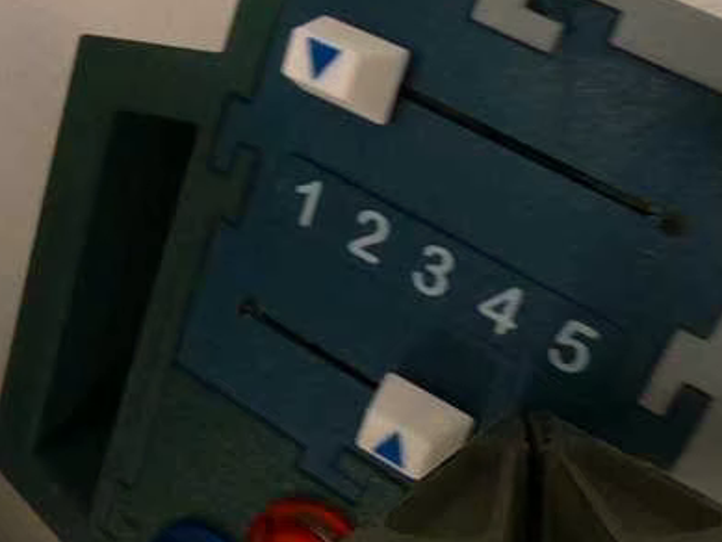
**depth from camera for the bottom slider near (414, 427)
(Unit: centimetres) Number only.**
14.3

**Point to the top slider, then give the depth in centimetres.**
(344, 69), 13.6 cm

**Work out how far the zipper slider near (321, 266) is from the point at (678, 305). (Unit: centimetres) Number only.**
not visible

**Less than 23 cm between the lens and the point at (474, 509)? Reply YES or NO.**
YES

